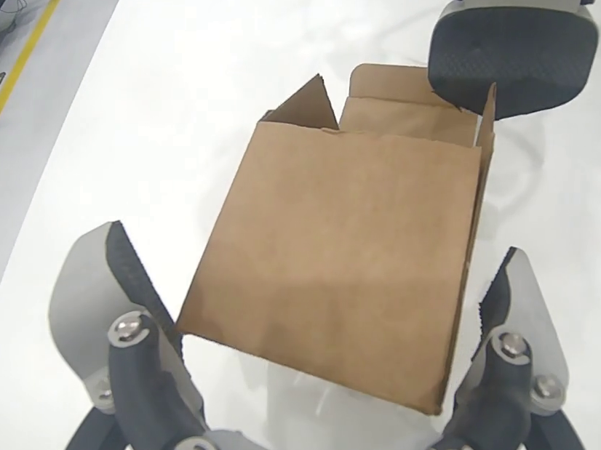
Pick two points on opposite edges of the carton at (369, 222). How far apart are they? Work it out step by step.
Actual span ≈ 8.3 cm
Edges: (235, 176), (471, 257)
Span in the image = √((471 − 235)² + (257 − 176)²) = 250 px
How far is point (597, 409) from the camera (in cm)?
14.0
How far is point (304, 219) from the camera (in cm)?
10.9
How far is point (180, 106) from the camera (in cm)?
26.5
